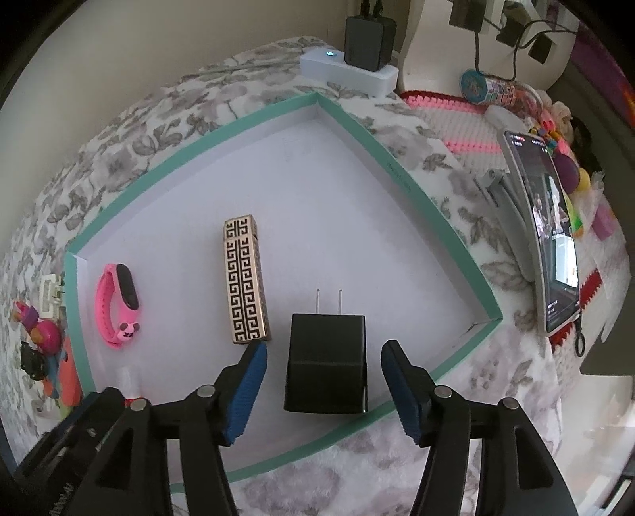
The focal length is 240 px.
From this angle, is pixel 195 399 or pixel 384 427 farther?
pixel 384 427

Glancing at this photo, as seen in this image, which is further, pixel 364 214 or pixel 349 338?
pixel 364 214

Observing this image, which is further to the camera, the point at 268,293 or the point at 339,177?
the point at 339,177

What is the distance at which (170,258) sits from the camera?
0.532 feet

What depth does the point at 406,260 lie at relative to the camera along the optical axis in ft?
0.512

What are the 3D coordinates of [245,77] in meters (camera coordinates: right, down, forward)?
(-0.102, -0.272, 0.233)

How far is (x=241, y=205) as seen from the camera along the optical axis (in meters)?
0.171

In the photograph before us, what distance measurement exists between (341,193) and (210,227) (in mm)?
101

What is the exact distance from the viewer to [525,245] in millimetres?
156

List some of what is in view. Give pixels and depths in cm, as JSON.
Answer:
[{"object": "black charger", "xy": [325, 363], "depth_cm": 11.3}]

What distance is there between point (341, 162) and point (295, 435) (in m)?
0.200

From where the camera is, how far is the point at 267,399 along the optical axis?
135 millimetres

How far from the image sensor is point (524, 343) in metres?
0.138

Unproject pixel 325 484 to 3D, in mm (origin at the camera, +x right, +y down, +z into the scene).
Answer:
(2, 134, 119)

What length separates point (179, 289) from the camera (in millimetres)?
155

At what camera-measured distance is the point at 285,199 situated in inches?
6.74

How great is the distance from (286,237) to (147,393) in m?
0.160

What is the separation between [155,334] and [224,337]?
6.0cm
